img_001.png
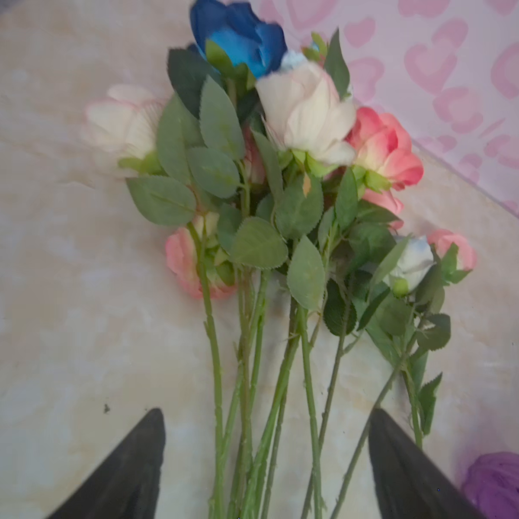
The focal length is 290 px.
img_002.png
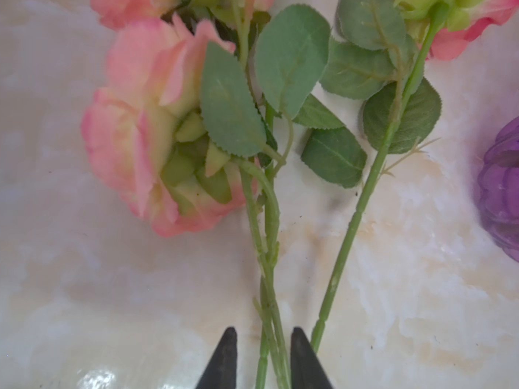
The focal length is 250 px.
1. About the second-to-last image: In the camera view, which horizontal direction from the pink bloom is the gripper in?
left
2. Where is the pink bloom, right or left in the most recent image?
left
